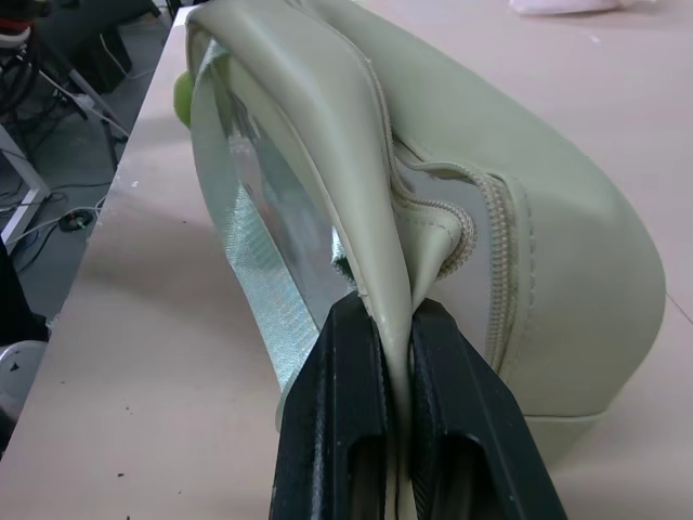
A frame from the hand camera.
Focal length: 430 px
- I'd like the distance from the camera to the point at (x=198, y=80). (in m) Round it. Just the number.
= 0.17
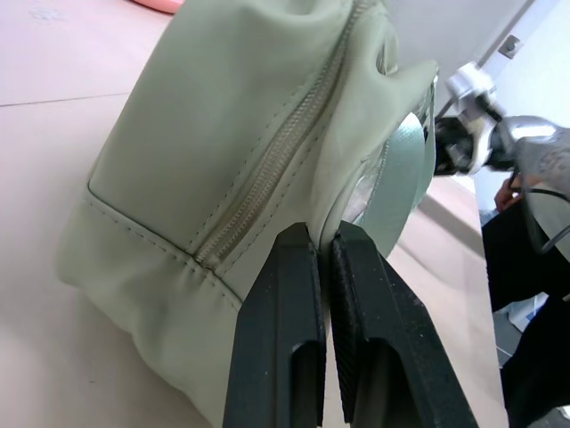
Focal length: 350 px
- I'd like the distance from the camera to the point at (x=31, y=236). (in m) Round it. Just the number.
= 0.16
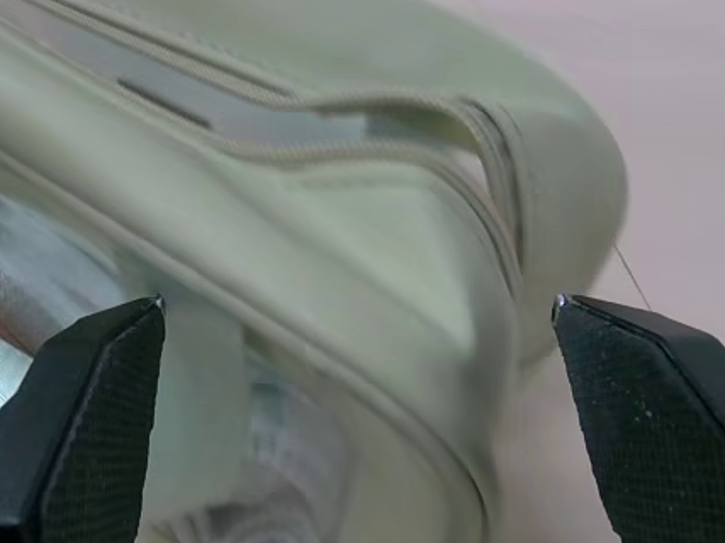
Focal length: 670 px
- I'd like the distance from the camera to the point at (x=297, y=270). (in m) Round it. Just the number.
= 0.10
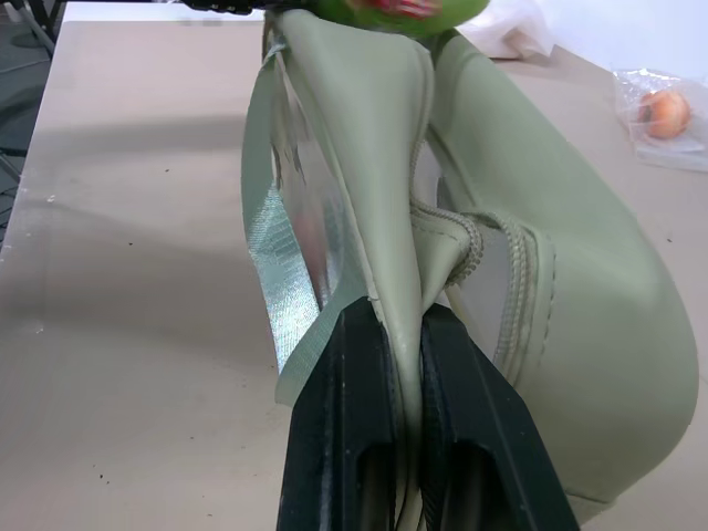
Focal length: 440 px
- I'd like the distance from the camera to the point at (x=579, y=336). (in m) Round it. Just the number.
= 0.08
